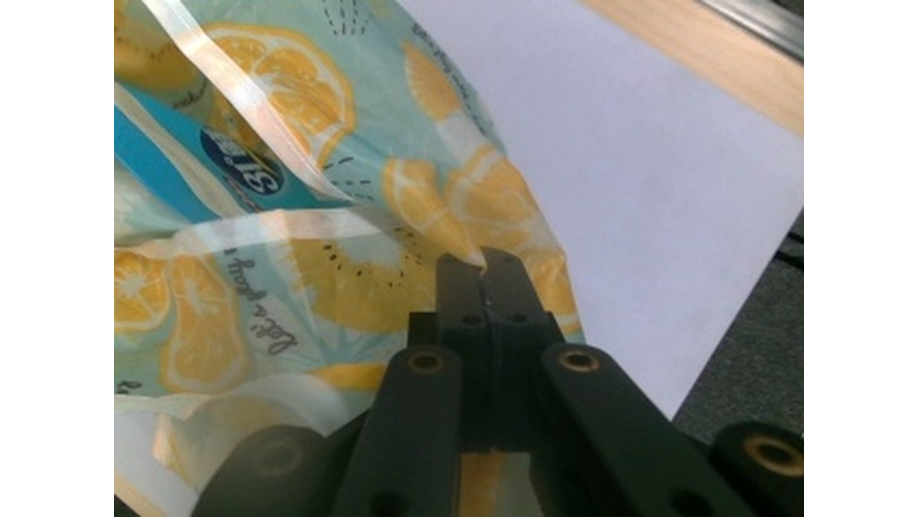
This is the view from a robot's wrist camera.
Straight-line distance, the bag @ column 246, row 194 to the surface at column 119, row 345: 5 cm.
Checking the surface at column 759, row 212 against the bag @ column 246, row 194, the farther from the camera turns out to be the surface at column 759, row 212.
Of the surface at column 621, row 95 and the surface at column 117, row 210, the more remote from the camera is the surface at column 621, row 95.
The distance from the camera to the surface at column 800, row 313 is 104 cm.
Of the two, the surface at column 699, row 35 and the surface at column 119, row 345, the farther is the surface at column 699, row 35.
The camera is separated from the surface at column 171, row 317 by 12 cm.
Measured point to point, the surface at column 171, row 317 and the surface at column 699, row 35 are 43 cm apart.
